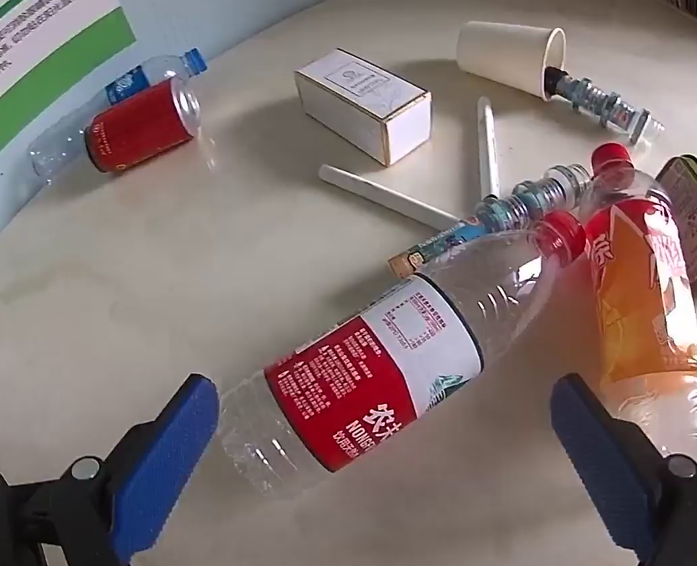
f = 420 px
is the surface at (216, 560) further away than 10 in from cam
No

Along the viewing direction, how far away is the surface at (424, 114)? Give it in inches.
11.3 in

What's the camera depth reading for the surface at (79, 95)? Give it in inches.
14.8 in

